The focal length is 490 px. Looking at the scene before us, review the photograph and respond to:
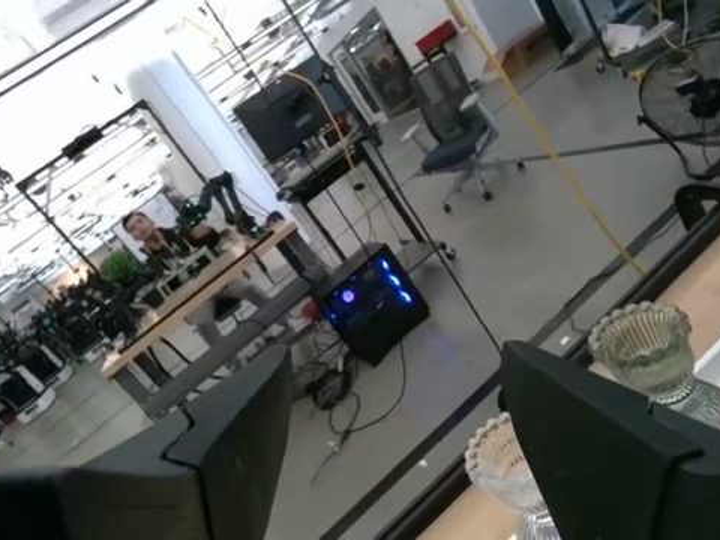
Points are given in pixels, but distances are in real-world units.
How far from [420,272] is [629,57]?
2.680 meters

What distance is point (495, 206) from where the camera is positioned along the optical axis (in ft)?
11.335

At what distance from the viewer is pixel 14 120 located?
327.0 cm

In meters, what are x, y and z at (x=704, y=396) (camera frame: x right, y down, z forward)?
(0.141, 0.052, 0.201)

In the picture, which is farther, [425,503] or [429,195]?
[429,195]

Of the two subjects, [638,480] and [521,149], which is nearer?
[638,480]

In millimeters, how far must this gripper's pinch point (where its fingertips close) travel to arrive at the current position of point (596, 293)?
2174

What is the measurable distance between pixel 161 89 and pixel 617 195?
9.804ft

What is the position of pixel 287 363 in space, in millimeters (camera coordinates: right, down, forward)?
(-15, 19, 97)

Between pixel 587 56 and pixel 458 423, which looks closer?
pixel 458 423

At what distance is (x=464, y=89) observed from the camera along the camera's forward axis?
367.5 centimetres

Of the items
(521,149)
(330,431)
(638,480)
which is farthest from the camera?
(521,149)

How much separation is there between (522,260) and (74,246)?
9.148ft

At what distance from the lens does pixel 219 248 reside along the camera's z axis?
2882 millimetres

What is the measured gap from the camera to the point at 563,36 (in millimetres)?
5255

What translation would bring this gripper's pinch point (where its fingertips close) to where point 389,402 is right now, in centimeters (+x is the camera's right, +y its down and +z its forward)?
(12.7, 59.5, 214.1)

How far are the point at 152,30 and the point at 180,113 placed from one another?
25.40 inches

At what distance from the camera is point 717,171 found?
7.408 feet

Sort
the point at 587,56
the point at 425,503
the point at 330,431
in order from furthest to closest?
the point at 587,56
the point at 330,431
the point at 425,503

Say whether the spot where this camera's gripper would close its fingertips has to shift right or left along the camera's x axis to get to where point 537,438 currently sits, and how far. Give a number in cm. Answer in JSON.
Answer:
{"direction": "right", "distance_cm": 2.6}

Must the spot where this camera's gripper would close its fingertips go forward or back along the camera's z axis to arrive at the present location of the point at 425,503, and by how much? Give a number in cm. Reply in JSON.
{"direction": "forward", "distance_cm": 37.3}

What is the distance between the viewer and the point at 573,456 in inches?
3.08

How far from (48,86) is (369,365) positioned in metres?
2.904

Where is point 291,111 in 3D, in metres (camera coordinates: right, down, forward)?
(-0.377, -0.869, 2.666)

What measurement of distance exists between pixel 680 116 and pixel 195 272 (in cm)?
263.0

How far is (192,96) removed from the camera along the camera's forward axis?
3427mm

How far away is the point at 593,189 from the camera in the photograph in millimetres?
2830
